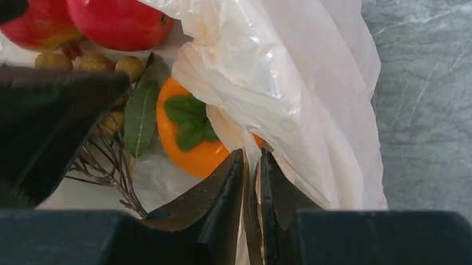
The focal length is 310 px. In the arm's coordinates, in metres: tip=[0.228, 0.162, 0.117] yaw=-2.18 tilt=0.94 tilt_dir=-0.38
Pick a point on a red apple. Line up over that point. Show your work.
Red apple: at (120, 23)
Spot straight below the gripper: (250, 158)
Gap right in the picture ≈ -0.121 m
Gap up in the picture ≈ 0.093 m
Picture right, in the arm's axes = (cos(yaw), sin(yaw)) = (cos(-2.18), sin(-2.18)) = (-0.572, -0.820)
Picture up, in the arm's axes = (-sin(yaw), cos(yaw)) = (0.820, -0.572)
Move = gap right × picture right + gap up × picture up = -0.121 × (-0.572, -0.820) + 0.093 × (0.820, -0.572) = (0.145, 0.046) m
New position = tip + move = (0.228, 0.162) + (0.145, 0.046) = (0.373, 0.208) m
Length of the move = √(0.145² + 0.046²) = 0.152 m
Already lined up (within 0.02 m)? 0.152 ≥ 0.02, so no
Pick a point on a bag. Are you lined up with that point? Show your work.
Bag: at (274, 49)
Spot straight below the gripper: (250, 158)
Gap right in the picture ≈ 0.019 m
Gap up in the picture ≈ 0.044 m
Picture right, in the arm's axes = (cos(yaw), sin(yaw)) = (cos(-2.18), sin(-2.18)) = (-0.572, -0.820)
Picture up, in the arm's axes = (-sin(yaw), cos(yaw)) = (0.820, -0.572)
Move = gap right × picture right + gap up × picture up = 0.019 × (-0.572, -0.820) + 0.044 × (0.820, -0.572) = (0.025, -0.041) m
New position = tip + move = (0.228, 0.162) + (0.025, -0.041) = (0.253, 0.121) m
Length of the move = √(0.025² + (-0.041)²) = 0.048 m
Lined up (within 0.02 m)? 0.048 ≥ 0.02, so no
